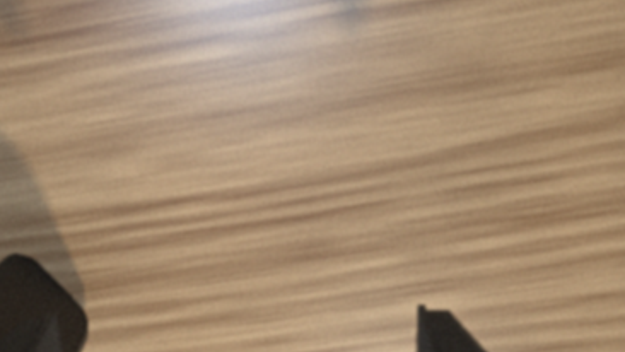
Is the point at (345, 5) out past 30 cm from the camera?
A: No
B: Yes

A: No

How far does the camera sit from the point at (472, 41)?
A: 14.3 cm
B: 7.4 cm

A: 14.3 cm

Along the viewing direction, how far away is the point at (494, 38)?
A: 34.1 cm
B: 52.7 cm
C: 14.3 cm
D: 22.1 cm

C: 14.3 cm

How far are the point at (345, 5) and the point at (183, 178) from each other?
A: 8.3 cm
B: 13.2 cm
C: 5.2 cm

C: 5.2 cm

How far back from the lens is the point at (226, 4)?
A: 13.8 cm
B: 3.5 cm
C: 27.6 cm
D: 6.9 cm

A: 13.8 cm

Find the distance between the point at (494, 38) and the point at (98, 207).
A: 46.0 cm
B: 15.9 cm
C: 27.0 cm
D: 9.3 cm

D: 9.3 cm

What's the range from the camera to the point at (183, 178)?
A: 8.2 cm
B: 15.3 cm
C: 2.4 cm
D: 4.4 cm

B: 15.3 cm

